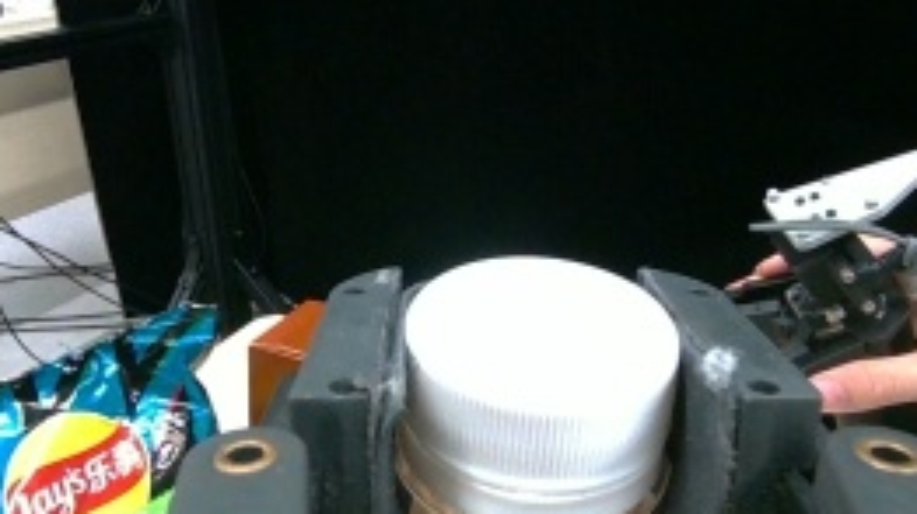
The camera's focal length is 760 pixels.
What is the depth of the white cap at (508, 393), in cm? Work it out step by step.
True span: about 2.8 cm
Edge pixels: (412, 391), (671, 399)
Apparent span = sqrt((671 - 412)^2 + (399 - 391)^2) = 259 px
Distance = focal length * true span / apparent span = 760 * 2.8 / 259 = 8.2 cm
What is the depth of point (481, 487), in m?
0.080
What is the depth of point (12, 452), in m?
0.293
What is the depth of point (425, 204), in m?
1.369
